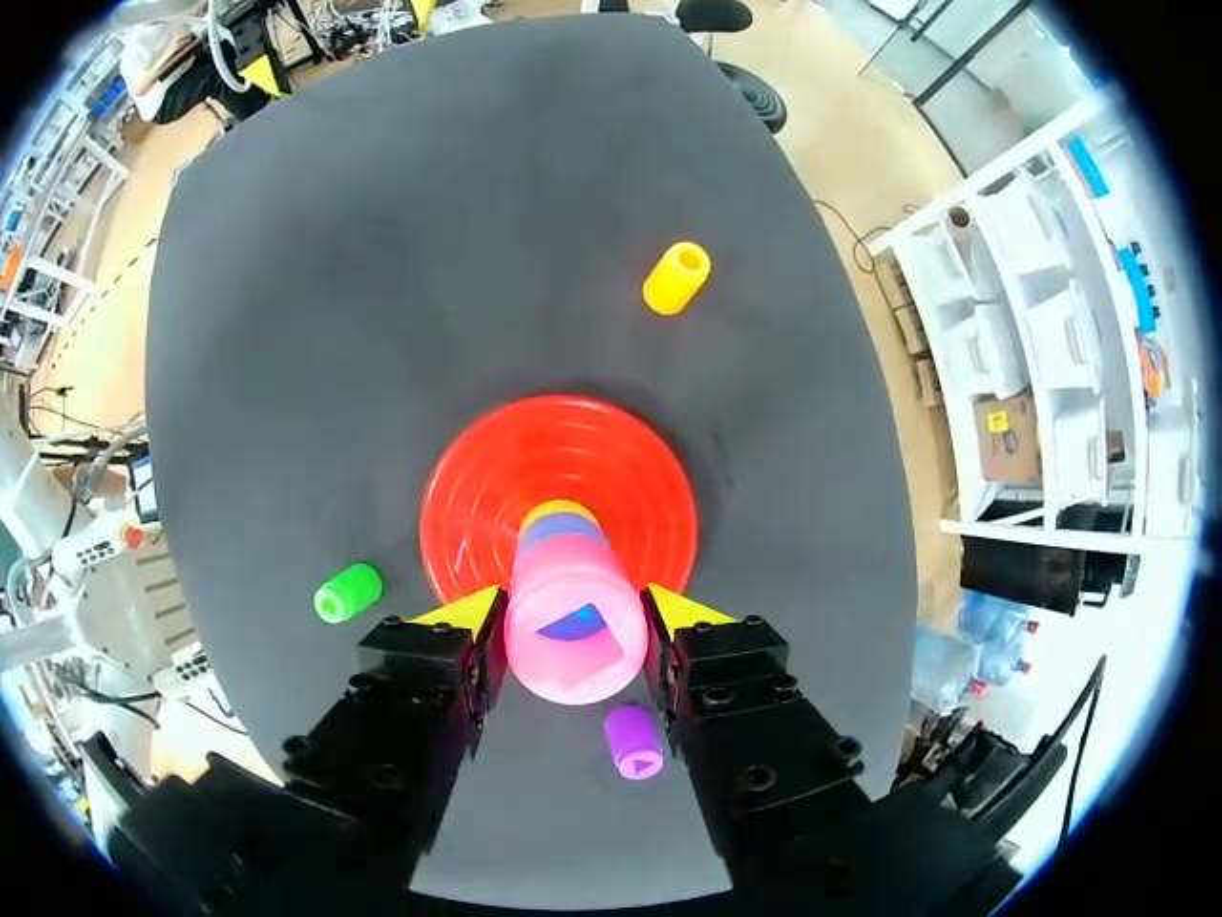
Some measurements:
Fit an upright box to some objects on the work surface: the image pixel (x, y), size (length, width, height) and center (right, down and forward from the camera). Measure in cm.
1. green cylinder: [350, 593], [2.7, 2.4, 5.4], [-15.7, 8.4, 20.3] cm
2. yellow cylinder: [678, 276], [3.0, 3.0, 5.1], [4.0, -11.1, 23.5] cm

